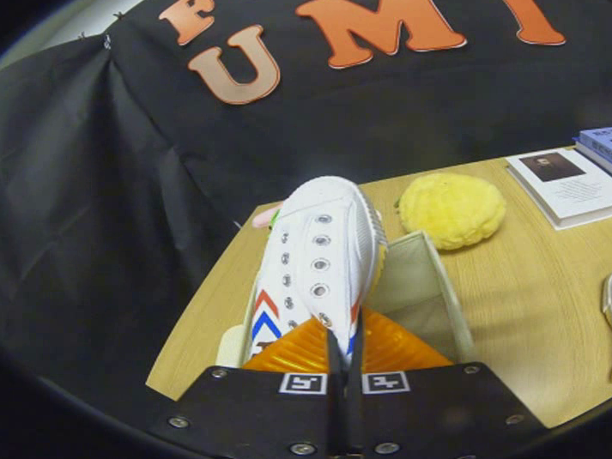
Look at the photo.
1. Between the white canvas shoe at column 317, row 259 and point column 239, row 122, what's the distance, in centimeters? Write numbers in words.
seventy-four centimetres
2. For this photo, is the white canvas shoe at column 317, row 259 or the white book at column 574, row 188 closer to the camera?
the white canvas shoe
3. Judging from the image, how far is point column 141, row 182 from point column 536, row 52, in centimeters? Write numbers in words.
one hundred twenty-five centimetres
4. Using depth, how far is point column 207, row 25 from the wooden table at column 545, row 340, in centimeters? Write numbers in words.
one hundred one centimetres
5. what is distance between the white book at column 574, row 188 and point column 395, row 81
(Unit: centimeters) Write numbers in words.
forty-eight centimetres
